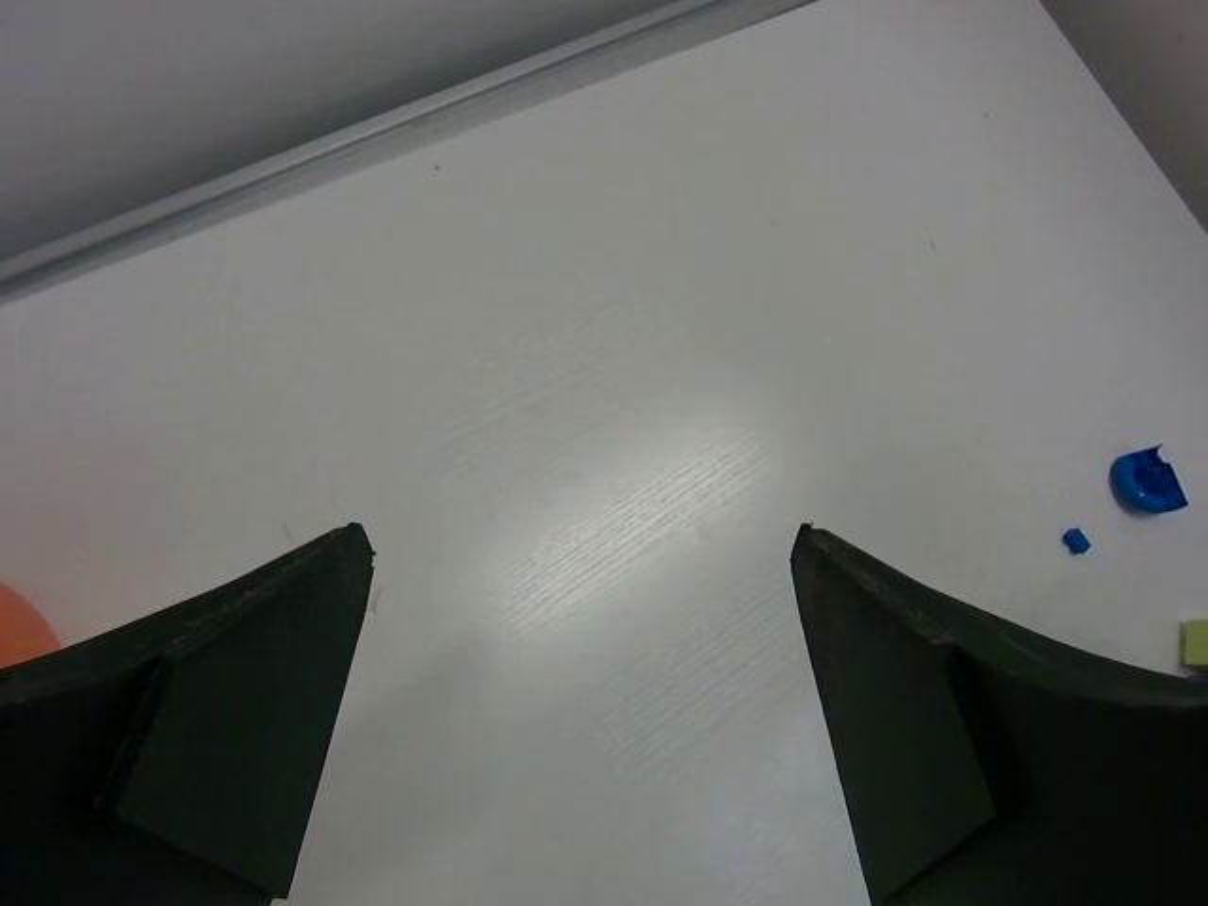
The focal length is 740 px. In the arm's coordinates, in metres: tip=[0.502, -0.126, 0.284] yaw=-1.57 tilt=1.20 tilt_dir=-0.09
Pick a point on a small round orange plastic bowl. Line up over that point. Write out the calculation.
Small round orange plastic bowl: at (27, 637)
Where the gripper would land: (484, 640)
Offset right in the picture ≈ -0.201 m
Offset up in the picture ≈ -0.004 m
Picture right, in the arm's axes = (cos(yaw), sin(yaw)) = (cos(-1.57), sin(-1.57)) = (0.001, -1.000)
Picture up, in the arm's axes = (-sin(yaw), cos(yaw)) = (1.000, 0.001)
Move = offset right × picture right + offset up × picture up = -0.201 × (0.001, -1.000) + (-0.004) × (1.000, 0.001) = (-0.004, 0.201) m
New position = tip + move = (0.502, -0.126) + (-0.004, 0.201) = (0.498, 0.075) m
Length of the move = √((-0.004)² + 0.201²) = 0.201 m
Already lined up (within 0.02 m)? 0.201 ≥ 0.02, so no
